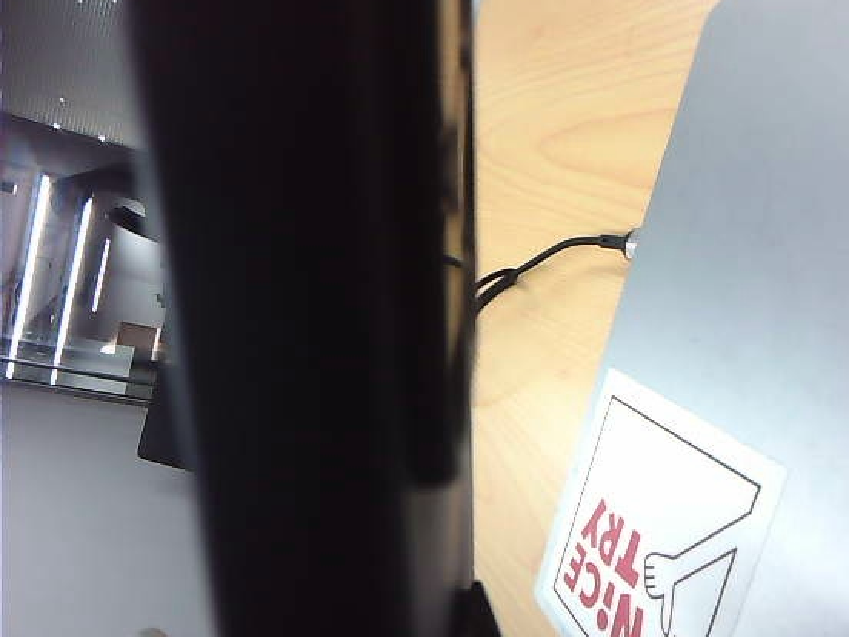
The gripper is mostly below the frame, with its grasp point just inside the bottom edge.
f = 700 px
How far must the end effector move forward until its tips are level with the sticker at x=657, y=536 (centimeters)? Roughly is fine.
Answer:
9 cm
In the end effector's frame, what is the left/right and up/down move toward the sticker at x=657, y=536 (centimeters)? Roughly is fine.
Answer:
right 5 cm and down 8 cm
